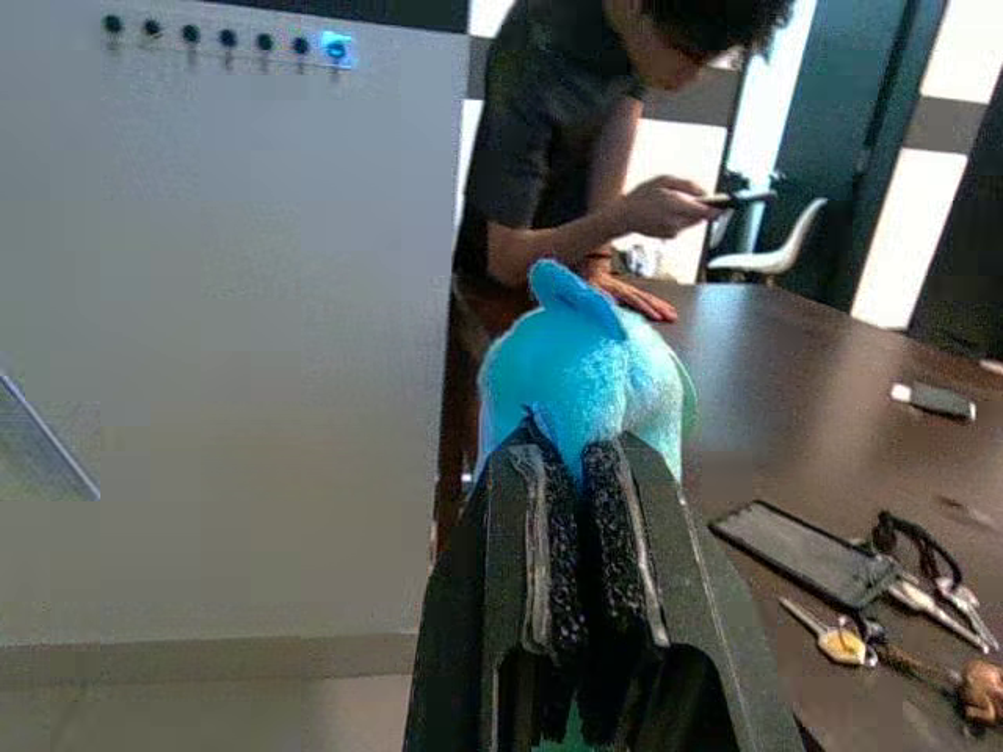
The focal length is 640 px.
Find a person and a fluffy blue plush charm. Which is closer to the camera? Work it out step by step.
Person: pixel (580, 141), depth ≈ 101.1 cm
Fluffy blue plush charm: pixel (583, 368), depth ≈ 10.1 cm
Comparison: 10.1 < 101.1
Closer: fluffy blue plush charm
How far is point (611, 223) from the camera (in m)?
0.890
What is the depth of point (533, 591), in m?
0.068
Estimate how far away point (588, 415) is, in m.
0.095
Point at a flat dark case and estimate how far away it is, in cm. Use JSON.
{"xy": [800, 553], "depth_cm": 41.4}
